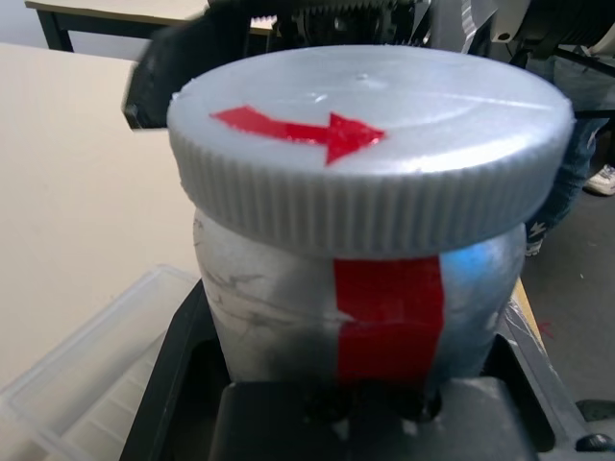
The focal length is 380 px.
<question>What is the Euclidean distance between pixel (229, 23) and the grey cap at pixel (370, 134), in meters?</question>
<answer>0.127 m</answer>
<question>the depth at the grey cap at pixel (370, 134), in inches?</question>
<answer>2.2 in</answer>
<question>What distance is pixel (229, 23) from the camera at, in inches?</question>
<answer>6.0 in</answer>
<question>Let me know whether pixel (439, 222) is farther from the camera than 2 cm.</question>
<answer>yes</answer>
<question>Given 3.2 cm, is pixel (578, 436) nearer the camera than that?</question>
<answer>no</answer>
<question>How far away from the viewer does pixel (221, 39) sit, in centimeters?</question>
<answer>15.1 cm</answer>
